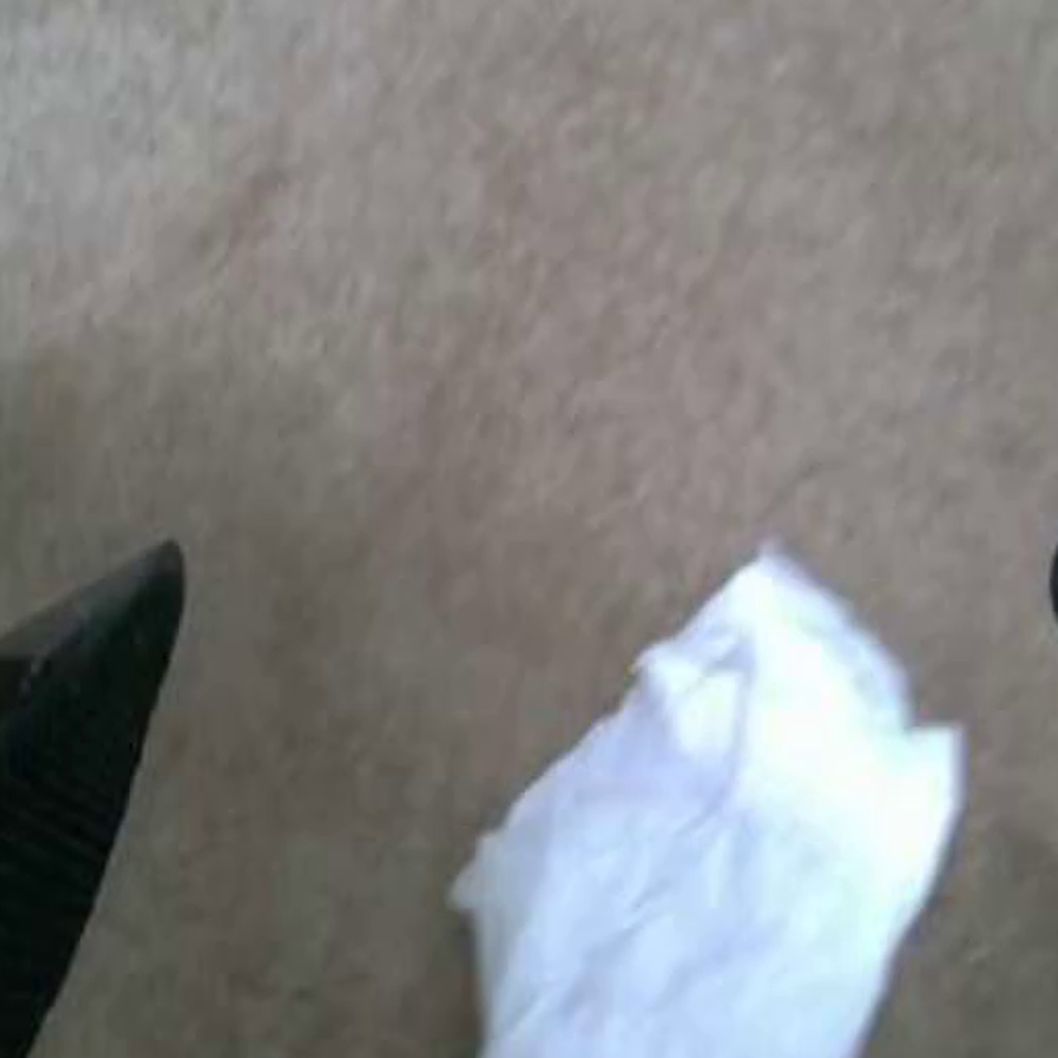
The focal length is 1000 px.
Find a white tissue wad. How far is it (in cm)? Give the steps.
Location: (692, 902)
Edges: (501, 827), (884, 989)
Size in the image = √((884 - 501)² + (989 - 827)²) = 416 px
True size ≈ 7.0 cm
Depth = focal length · true size / size in the image = 1000 · 7.0 / 416 = 16.8 cm
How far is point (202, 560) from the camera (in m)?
0.22
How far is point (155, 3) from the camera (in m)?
0.29
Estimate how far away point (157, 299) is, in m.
0.25
